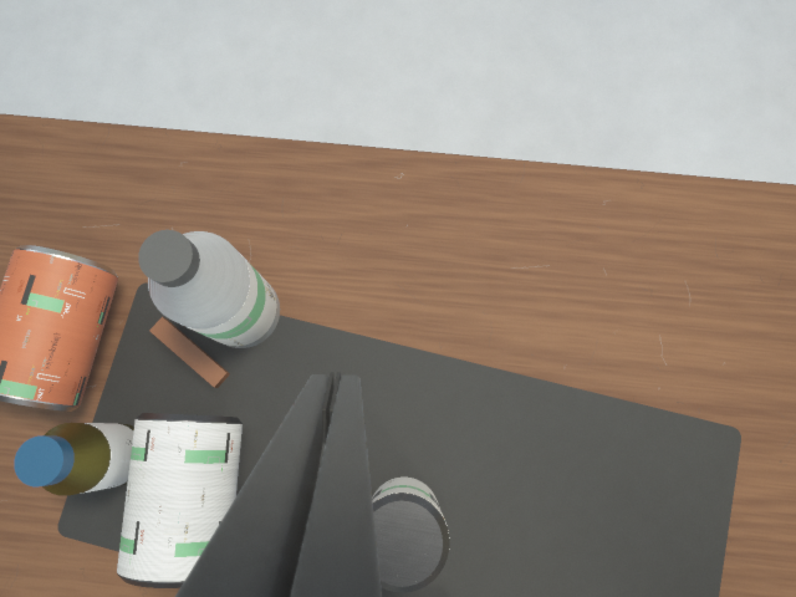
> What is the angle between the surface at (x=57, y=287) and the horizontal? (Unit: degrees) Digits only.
28
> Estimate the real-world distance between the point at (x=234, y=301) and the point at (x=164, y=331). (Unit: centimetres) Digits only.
13.6
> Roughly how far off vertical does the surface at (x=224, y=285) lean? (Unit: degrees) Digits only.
27
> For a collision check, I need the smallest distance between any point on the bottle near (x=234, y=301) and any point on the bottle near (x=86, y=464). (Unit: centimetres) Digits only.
9.1
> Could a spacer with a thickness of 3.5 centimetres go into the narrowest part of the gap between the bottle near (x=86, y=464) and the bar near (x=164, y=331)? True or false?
true
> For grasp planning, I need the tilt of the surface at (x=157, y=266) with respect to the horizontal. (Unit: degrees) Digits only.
0
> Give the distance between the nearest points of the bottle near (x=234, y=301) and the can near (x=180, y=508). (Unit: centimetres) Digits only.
5.4
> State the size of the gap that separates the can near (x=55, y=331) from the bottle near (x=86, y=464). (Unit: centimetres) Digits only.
1.7
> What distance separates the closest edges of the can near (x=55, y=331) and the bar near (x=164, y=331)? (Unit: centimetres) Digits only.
3.3
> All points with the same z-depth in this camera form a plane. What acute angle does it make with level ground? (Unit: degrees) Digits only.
12
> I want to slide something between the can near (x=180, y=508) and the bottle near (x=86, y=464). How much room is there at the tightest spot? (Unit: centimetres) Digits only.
0.4
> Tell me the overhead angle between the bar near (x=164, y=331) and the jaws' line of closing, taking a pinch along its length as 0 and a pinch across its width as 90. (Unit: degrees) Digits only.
38
